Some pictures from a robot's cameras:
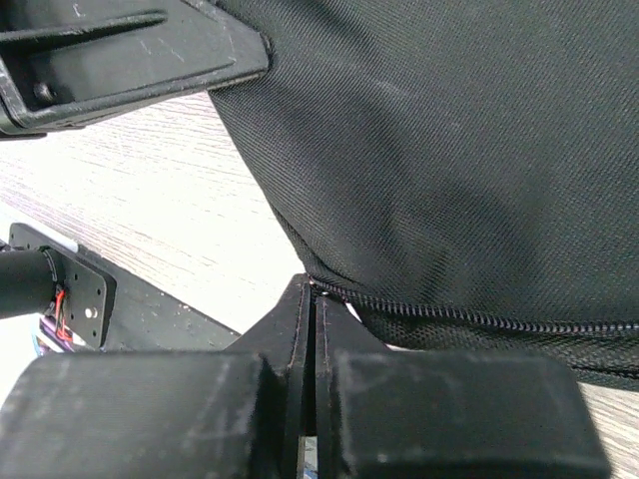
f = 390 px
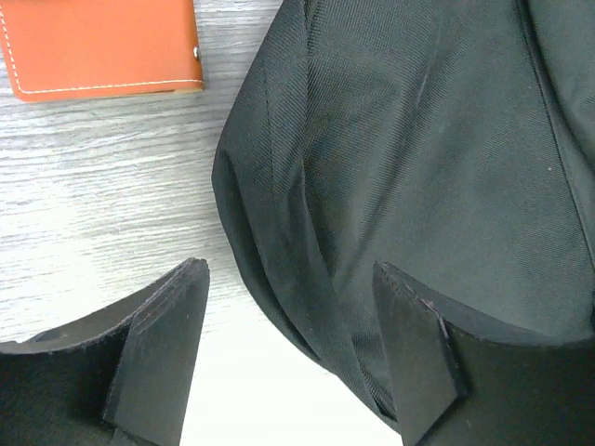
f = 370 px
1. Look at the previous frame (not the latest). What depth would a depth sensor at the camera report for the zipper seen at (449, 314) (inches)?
5.9in
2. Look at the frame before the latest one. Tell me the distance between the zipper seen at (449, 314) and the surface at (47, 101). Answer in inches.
6.2in
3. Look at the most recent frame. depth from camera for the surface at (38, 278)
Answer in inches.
7.1in
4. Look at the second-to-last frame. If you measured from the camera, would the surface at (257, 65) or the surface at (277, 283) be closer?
the surface at (257, 65)
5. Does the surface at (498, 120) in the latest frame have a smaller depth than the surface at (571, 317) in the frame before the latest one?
no
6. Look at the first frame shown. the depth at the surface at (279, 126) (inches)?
6.2in
